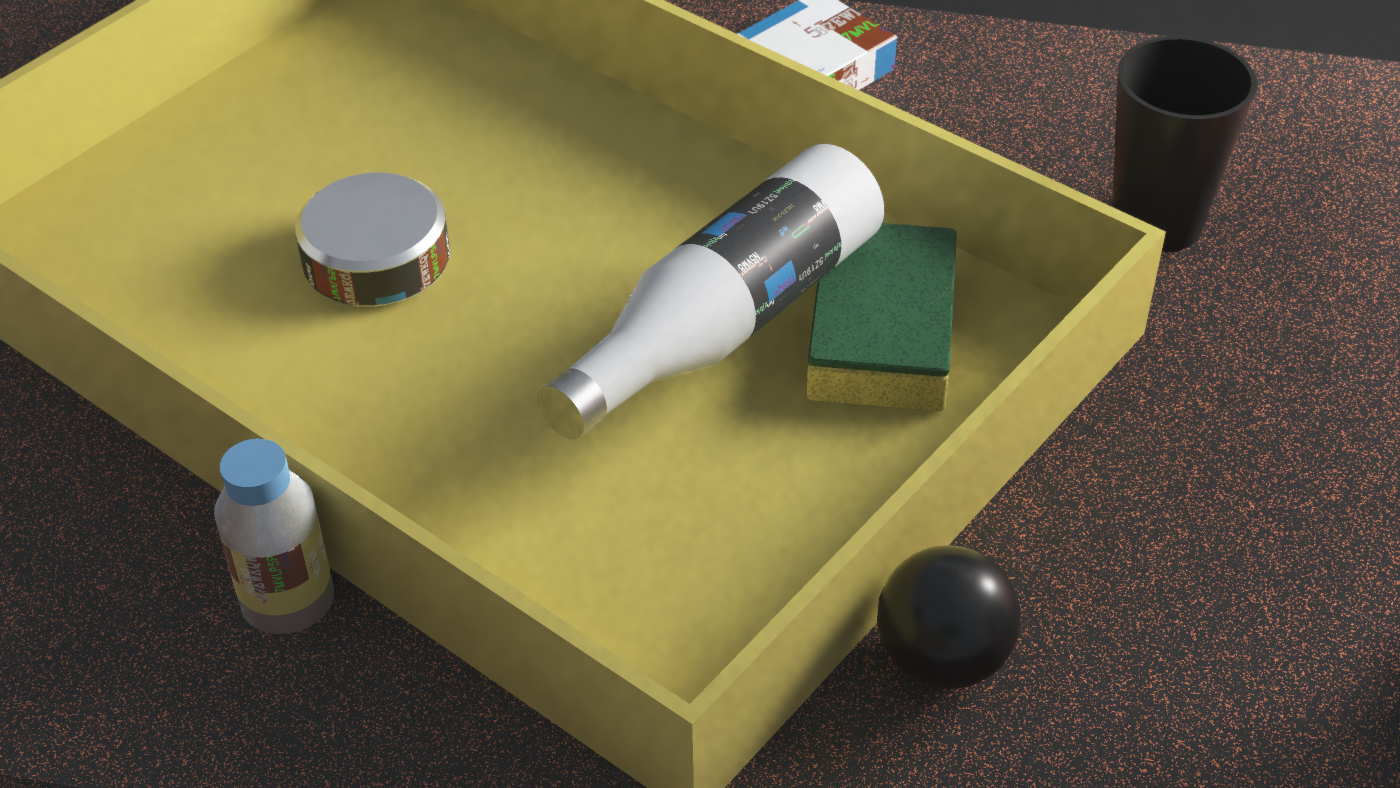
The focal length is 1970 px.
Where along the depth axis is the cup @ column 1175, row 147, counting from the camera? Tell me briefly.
I'd estimate 1.079 metres.
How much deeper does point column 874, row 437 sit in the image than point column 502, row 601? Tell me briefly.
Point column 874, row 437 is 0.162 metres farther back.
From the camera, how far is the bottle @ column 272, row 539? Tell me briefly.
Roughly 0.909 metres.
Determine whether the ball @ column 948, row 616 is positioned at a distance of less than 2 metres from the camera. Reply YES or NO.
YES
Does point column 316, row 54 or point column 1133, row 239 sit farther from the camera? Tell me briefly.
point column 316, row 54
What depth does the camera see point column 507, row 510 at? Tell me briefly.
Maybe 1.008 metres.
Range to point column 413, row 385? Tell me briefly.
It's about 1.071 metres away.
